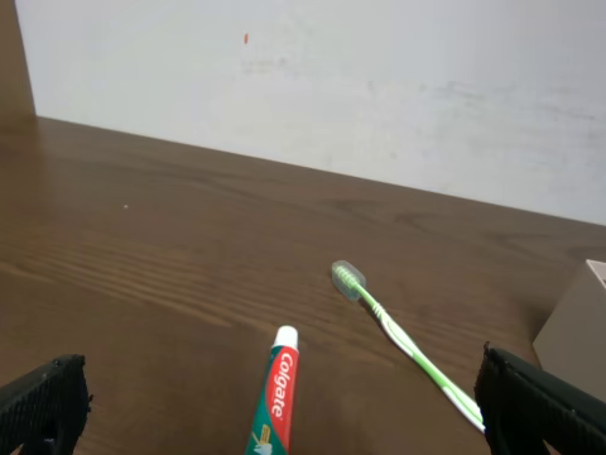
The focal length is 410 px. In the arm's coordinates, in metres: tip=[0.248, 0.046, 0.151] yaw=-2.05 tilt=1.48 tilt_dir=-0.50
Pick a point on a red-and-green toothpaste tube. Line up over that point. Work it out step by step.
Red-and-green toothpaste tube: pixel (278, 429)
Where the gripper would land: below the picture
Gap right in the picture ≈ 0.024 m
Gap up in the picture ≈ 0.080 m
Picture right, in the arm's axes = (cos(yaw), sin(yaw)) = (cos(-2.05), sin(-2.05)) = (-0.461, -0.887)
Picture up, in the arm's axes = (-sin(yaw), cos(yaw)) = (0.887, -0.461)
Move = gap right * picture right + gap up * picture up = 0.024 * (-0.461, -0.887) + 0.080 * (0.887, -0.461) = (0.060, -0.058) m
Target = tip + move = (0.248, 0.046) + (0.060, -0.058) = (0.308, -0.012) m
Length of the move = sqrt(0.060^2 + (-0.058)^2) = 0.083 m
Lined up before moving (within 0.02 m)? 0.083 >= 0.02, so no
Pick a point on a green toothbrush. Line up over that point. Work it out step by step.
Green toothbrush: pixel (349, 278)
Where the gripper would land: below the picture
Gap right in the picture ≈ 0.088 m
Gap up in the picture ≈ 0.226 m
Picture right, in the arm's axes = (cos(yaw), sin(yaw)) = (cos(-2.05), sin(-2.05)) = (-0.461, -0.887)
Picture up, in the arm's axes = (-sin(yaw), cos(yaw)) = (0.887, -0.461)
Move = gap right * picture right + gap up * picture up = 0.088 * (-0.461, -0.887) + 0.226 * (0.887, -0.461) = (0.160, -0.182) m
Target = tip + move = (0.248, 0.046) + (0.160, -0.182) = (0.408, -0.136) m
Length of the move = sqrt(0.160^2 + (-0.182)^2) = 0.242 m
Lined up before moving (within 0.02 m)? 0.242 >= 0.02, so no
